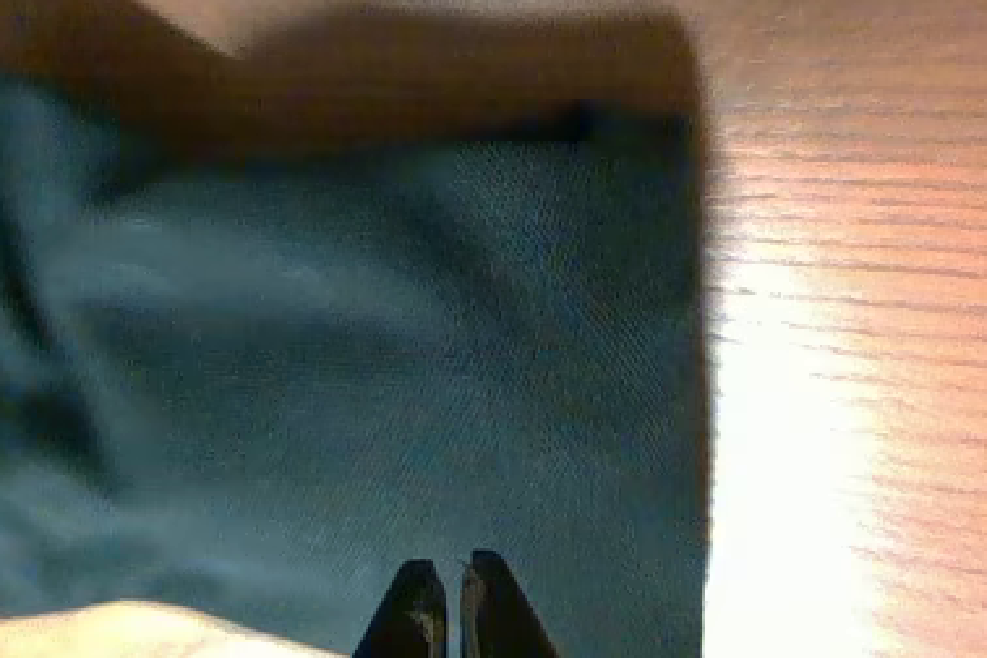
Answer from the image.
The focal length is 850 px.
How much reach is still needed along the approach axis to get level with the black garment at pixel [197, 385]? Estimated 6.8 cm.
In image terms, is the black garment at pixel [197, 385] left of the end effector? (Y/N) Y.
